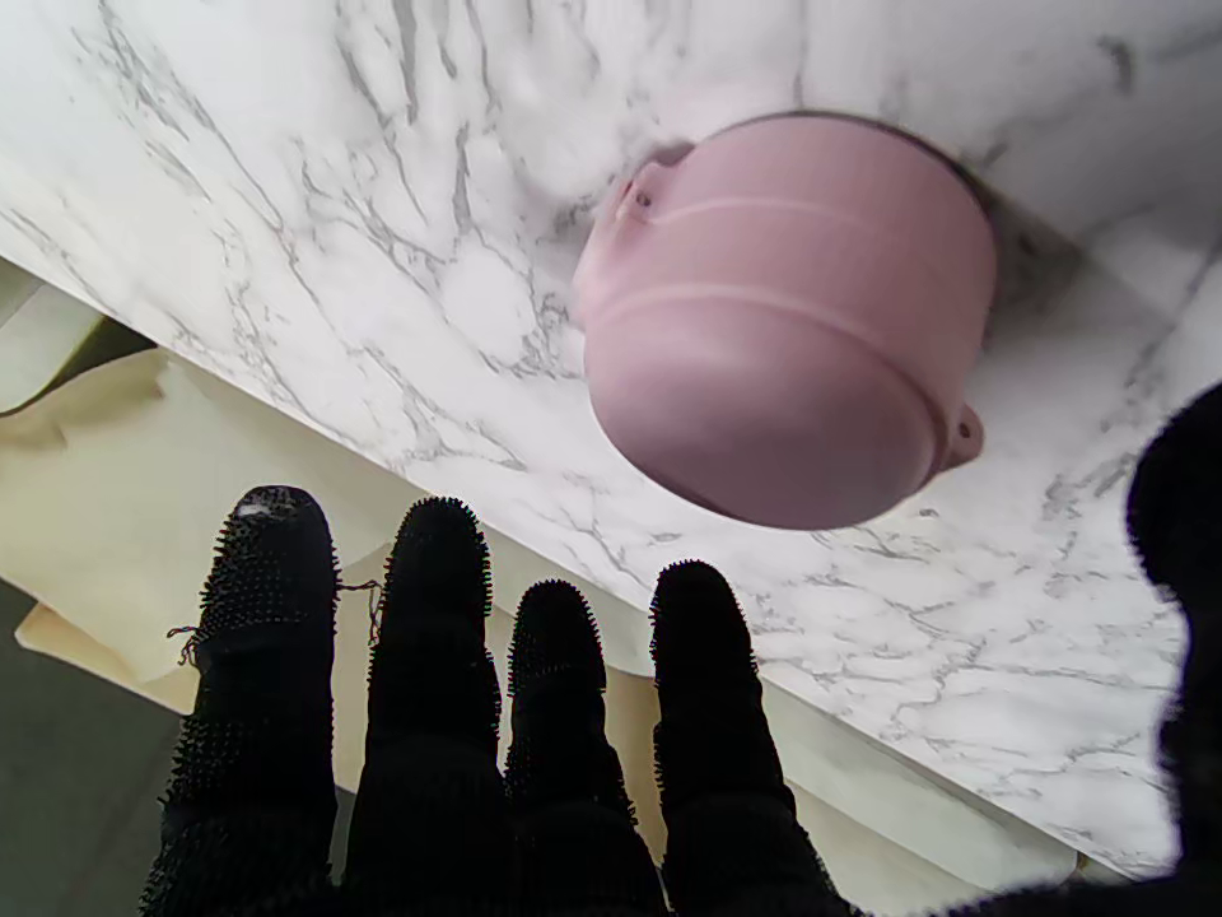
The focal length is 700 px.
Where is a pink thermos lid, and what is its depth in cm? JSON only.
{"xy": [787, 269], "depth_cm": 9.6}
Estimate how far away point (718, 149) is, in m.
0.114
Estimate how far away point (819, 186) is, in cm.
10.2
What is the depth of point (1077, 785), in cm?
34.3
